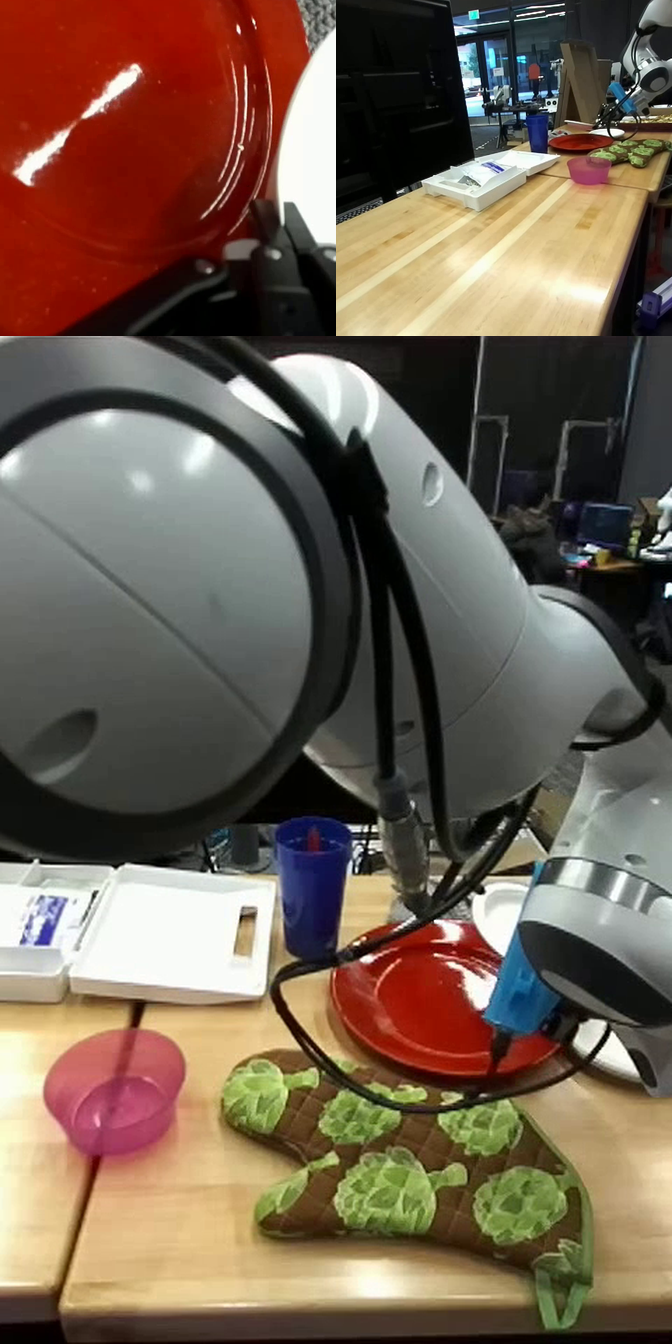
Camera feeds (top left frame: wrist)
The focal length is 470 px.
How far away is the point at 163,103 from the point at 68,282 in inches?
3.95

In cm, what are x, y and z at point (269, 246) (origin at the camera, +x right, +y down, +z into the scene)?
(2.8, 2.2, 13.0)

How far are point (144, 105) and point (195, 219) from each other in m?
0.059

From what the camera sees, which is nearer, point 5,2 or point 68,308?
point 68,308

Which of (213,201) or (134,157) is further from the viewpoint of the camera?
(213,201)

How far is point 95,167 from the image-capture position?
7.62 inches

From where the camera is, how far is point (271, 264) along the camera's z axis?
0.120 meters

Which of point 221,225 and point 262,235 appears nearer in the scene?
point 262,235

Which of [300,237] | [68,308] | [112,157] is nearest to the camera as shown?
[300,237]

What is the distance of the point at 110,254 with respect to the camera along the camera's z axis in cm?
18.5

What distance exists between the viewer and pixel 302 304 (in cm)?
9.6

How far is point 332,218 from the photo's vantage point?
8.22 inches

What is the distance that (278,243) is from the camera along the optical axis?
132 millimetres

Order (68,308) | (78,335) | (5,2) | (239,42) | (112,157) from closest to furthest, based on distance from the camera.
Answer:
(78,335) < (68,308) < (5,2) < (112,157) < (239,42)

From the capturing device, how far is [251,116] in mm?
259

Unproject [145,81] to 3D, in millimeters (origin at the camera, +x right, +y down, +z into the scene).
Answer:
(-10, -40, 222)

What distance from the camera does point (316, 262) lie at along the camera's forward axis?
0.396 feet

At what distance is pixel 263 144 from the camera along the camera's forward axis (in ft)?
0.846

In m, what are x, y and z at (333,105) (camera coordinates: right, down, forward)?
(0.072, -0.027, 0.202)

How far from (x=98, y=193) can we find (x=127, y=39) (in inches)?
2.94

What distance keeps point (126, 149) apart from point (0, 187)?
6.1 cm

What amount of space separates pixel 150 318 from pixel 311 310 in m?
0.033

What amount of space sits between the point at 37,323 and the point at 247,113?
15.9 cm
